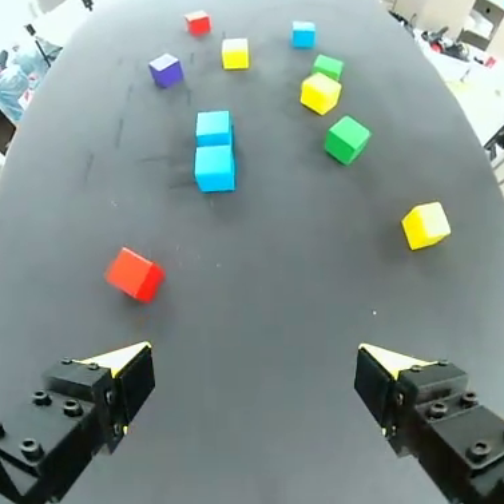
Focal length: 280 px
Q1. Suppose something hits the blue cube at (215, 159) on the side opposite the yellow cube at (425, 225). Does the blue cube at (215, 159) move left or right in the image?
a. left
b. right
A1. b

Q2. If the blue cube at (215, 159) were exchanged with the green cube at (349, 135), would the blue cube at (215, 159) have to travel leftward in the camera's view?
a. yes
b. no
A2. b

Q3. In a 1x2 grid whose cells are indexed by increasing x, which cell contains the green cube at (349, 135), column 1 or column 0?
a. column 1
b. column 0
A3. a

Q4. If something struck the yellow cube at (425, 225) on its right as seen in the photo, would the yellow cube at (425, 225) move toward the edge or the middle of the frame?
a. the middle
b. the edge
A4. a

